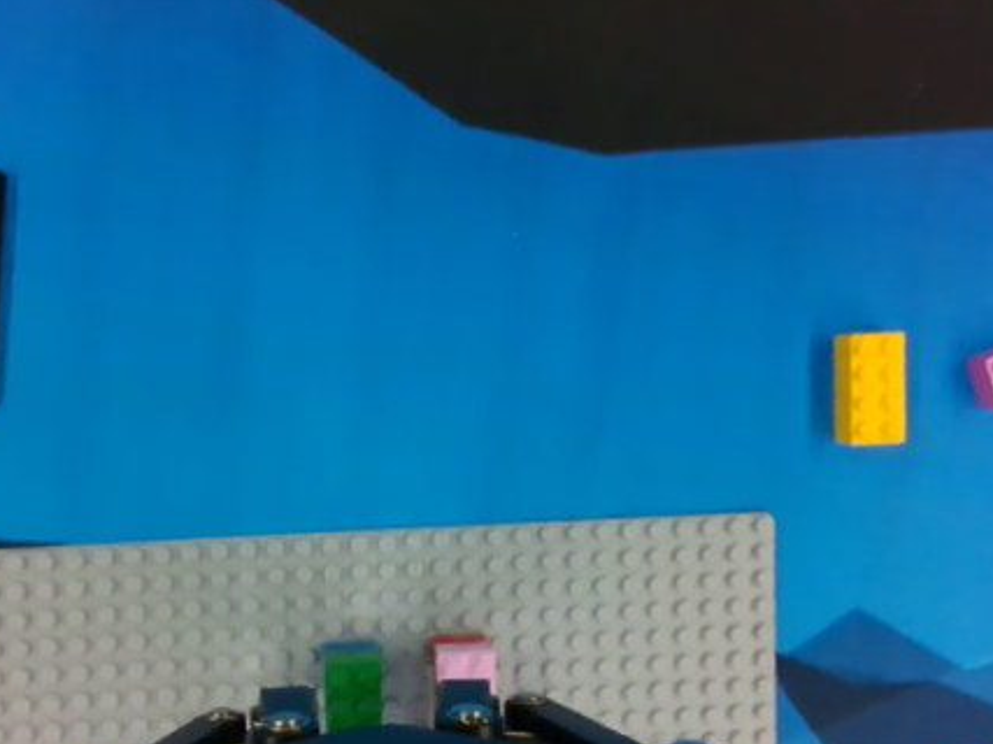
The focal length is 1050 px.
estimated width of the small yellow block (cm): 1.9
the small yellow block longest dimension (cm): 3.2
